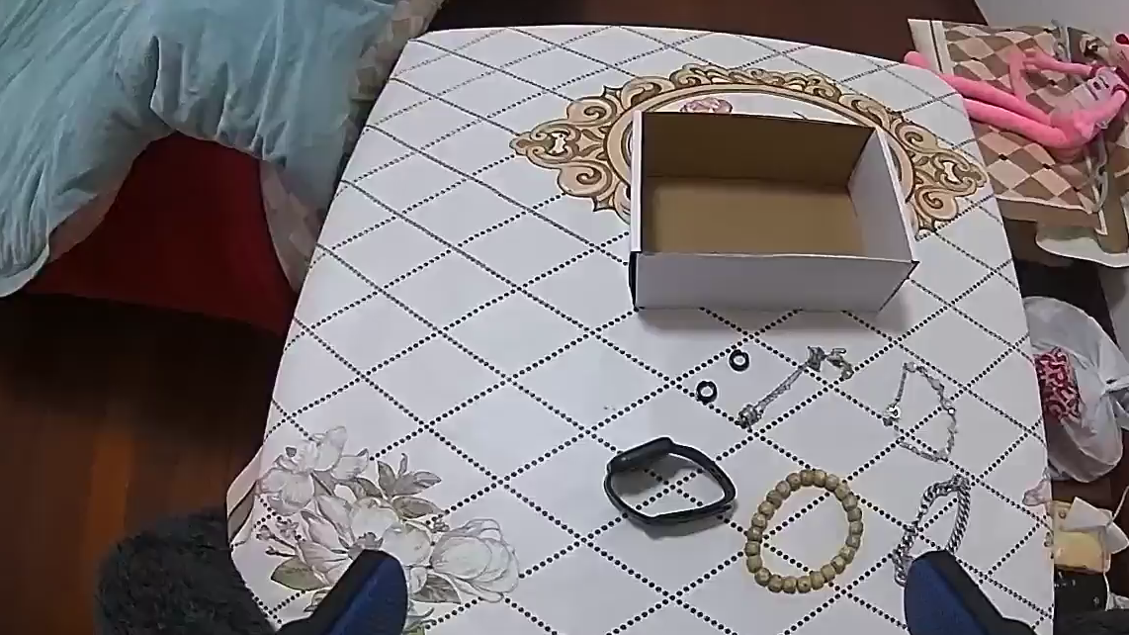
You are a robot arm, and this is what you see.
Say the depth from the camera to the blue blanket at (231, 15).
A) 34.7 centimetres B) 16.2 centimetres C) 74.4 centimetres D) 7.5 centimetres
A
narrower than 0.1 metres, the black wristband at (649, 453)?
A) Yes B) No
A
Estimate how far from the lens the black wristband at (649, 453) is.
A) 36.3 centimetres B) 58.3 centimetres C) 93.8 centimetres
A
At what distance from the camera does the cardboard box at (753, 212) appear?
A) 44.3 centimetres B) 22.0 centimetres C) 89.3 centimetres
A
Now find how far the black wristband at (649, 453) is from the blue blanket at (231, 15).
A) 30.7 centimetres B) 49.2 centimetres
B
